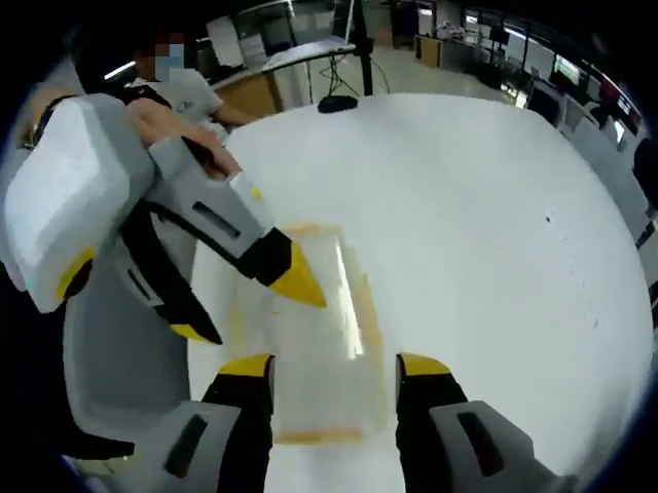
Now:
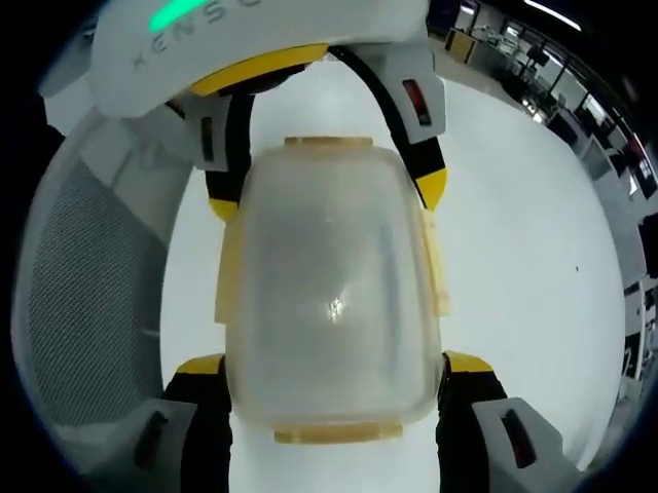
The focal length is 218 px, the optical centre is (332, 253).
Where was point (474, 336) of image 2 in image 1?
[419, 285]
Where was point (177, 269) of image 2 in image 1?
[201, 274]
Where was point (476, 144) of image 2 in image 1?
[416, 142]
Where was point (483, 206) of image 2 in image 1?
[419, 188]
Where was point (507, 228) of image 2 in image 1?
[446, 199]
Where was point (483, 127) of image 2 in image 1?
[427, 125]
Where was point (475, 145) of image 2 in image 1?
[415, 143]
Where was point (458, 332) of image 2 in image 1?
[400, 283]
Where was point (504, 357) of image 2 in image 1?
[461, 303]
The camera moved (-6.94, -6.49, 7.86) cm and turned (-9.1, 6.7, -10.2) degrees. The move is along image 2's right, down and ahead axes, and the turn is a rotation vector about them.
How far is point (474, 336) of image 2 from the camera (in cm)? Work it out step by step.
In image 1: (419, 285)
Lens distortion: too large to triangulate
Depth ~ 16.3 cm
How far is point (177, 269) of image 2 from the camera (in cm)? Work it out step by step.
In image 1: (201, 274)
Lens distortion: too large to triangulate
Depth ~ 17.5 cm
